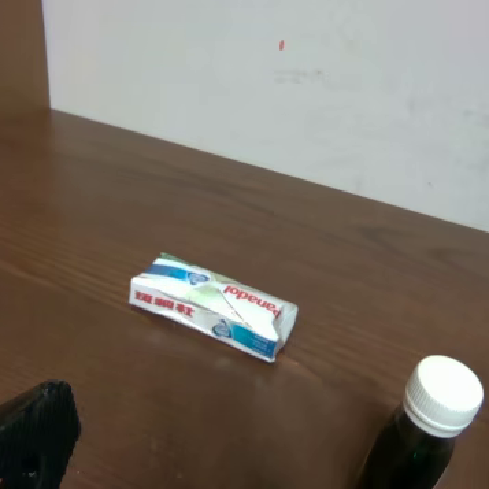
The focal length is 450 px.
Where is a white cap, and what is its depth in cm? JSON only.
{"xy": [443, 391], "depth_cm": 18.3}
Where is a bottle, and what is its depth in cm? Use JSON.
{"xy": [408, 455], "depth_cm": 19.3}
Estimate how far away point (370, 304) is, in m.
0.411
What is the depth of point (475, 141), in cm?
53.5
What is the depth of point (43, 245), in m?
0.401
